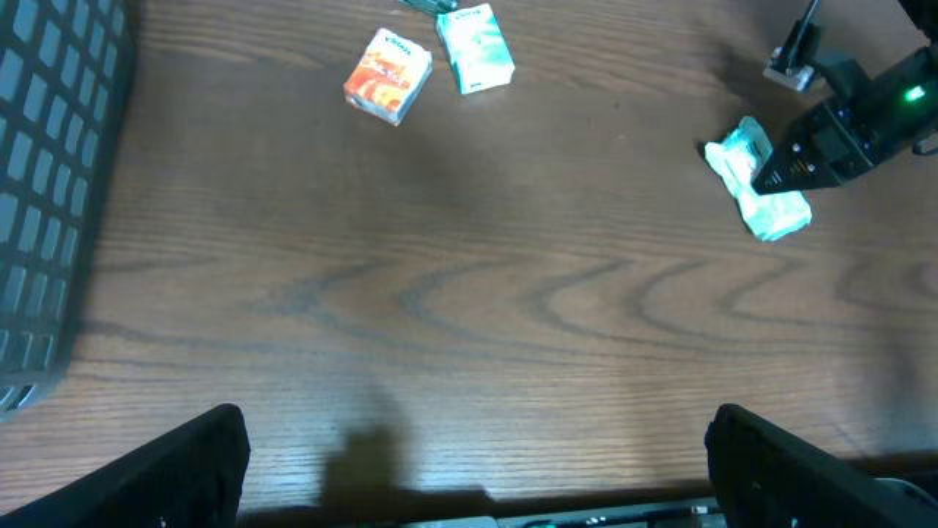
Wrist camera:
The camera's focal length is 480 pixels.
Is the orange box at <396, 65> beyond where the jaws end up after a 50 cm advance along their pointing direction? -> No.
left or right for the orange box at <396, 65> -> Left.
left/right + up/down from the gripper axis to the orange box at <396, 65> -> Left by 6.7 cm and up by 4.6 cm.
